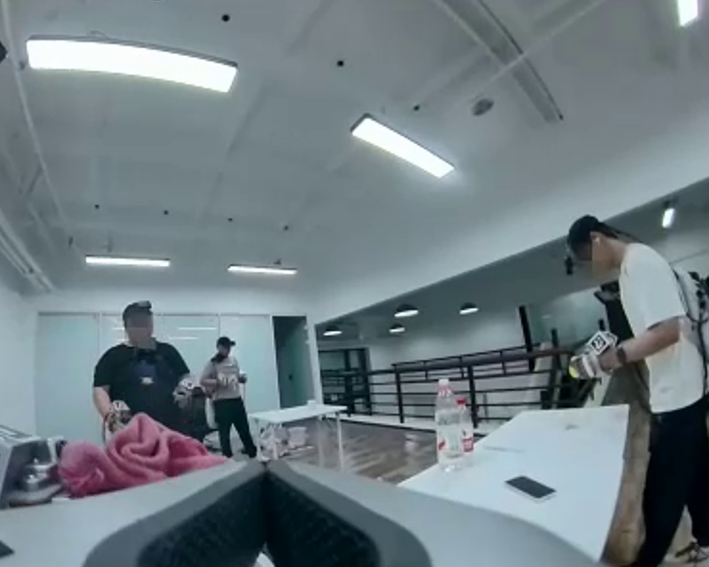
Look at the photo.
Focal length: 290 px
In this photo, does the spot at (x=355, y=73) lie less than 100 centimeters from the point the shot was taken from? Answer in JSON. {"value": false}
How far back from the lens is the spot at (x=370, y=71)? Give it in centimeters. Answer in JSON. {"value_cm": 242.5}
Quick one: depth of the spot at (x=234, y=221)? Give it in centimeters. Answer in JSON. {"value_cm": 432.7}
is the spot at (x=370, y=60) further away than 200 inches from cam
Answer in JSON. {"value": false}
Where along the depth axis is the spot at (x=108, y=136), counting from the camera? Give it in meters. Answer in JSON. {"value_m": 2.107}
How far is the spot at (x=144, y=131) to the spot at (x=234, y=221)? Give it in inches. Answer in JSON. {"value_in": 85.0}
